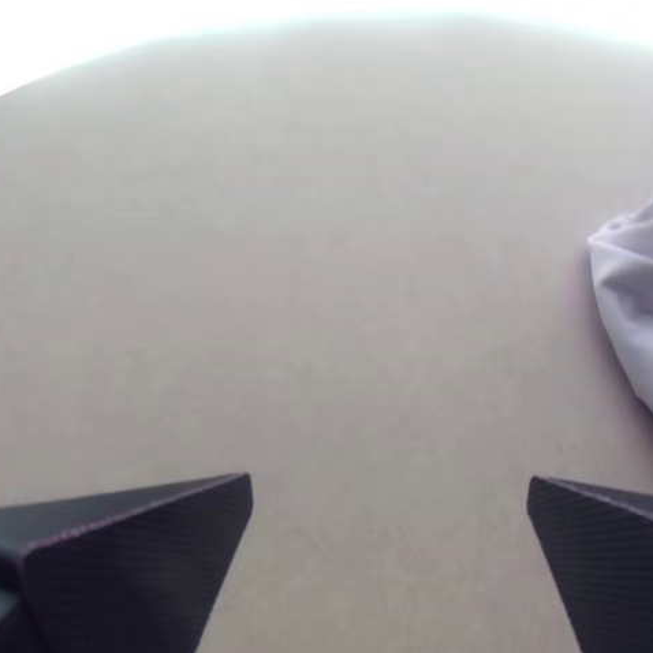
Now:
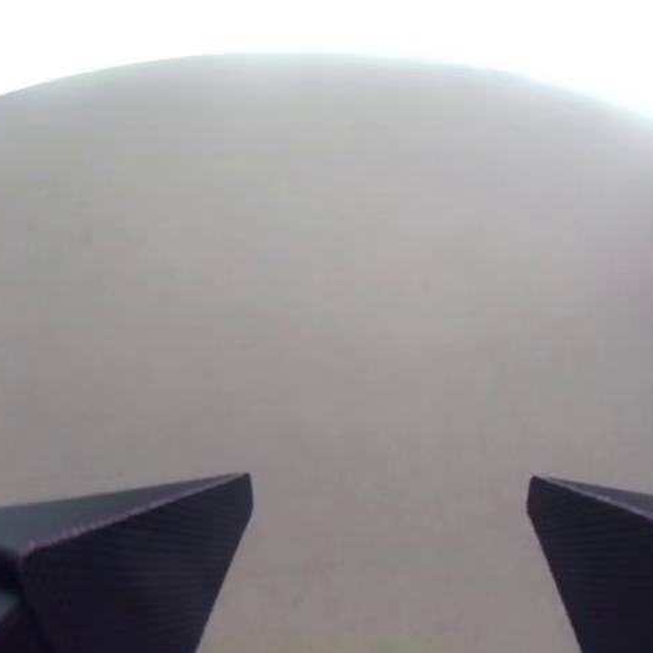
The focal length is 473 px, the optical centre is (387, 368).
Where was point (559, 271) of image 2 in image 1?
[563, 239]
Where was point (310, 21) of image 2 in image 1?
out of view
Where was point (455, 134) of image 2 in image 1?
[410, 91]
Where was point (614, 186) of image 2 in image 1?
[599, 123]
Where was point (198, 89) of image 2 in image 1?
[89, 101]
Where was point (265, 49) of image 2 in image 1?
[163, 34]
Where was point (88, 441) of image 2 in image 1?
hidden
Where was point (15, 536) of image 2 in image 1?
on the gripper
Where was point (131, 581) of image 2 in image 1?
on the gripper
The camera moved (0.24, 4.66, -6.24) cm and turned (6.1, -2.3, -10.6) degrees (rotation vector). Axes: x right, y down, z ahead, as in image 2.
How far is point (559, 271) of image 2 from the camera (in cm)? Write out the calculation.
Same point in image 1: (563, 239)
Lens distortion: too large to triangulate
Depth ≈ 35.1 cm
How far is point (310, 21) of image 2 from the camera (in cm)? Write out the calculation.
Same point in image 1: out of view, so can't triangulate
Depth ≈ 38.3 cm
